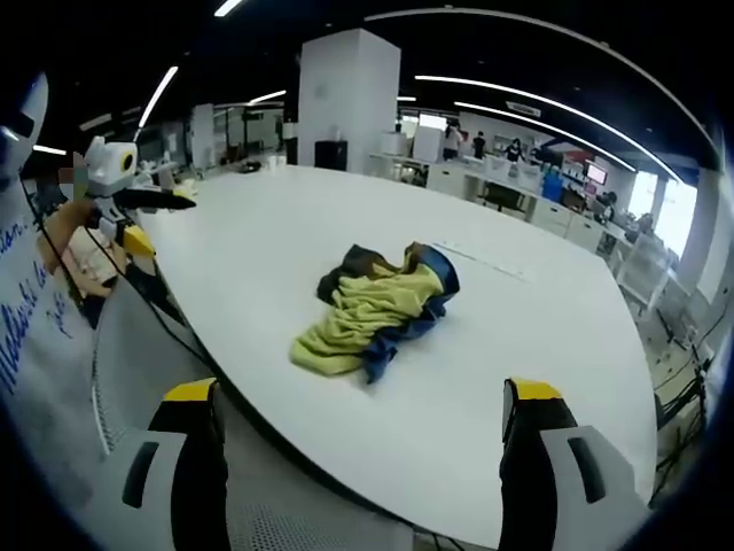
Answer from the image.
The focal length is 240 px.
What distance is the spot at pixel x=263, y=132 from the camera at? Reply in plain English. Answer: The distance from the camera to the spot at pixel x=263, y=132 comes out to 16.4 feet.
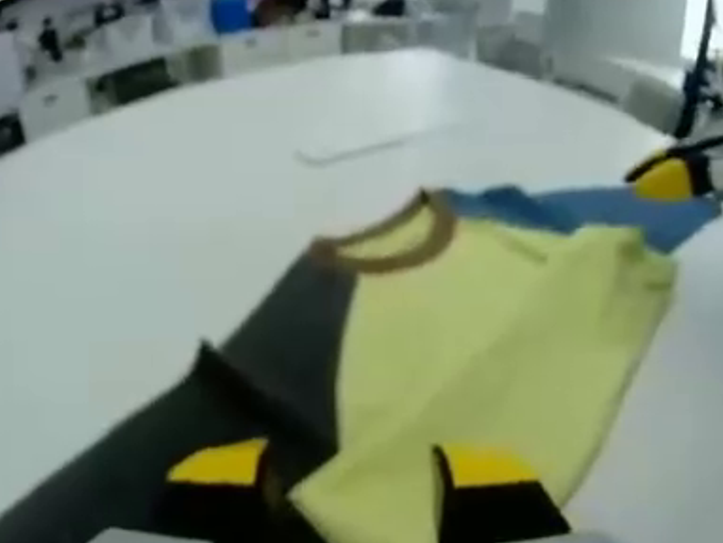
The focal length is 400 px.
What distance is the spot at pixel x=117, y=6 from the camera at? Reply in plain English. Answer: The distance from the camera to the spot at pixel x=117, y=6 comes out to 12.1 feet.
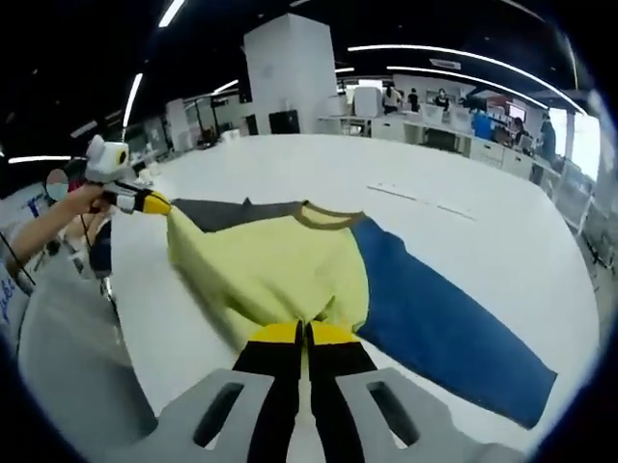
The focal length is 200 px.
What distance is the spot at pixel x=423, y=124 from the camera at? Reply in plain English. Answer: The distance from the camera to the spot at pixel x=423, y=124 comes out to 5.5 feet.
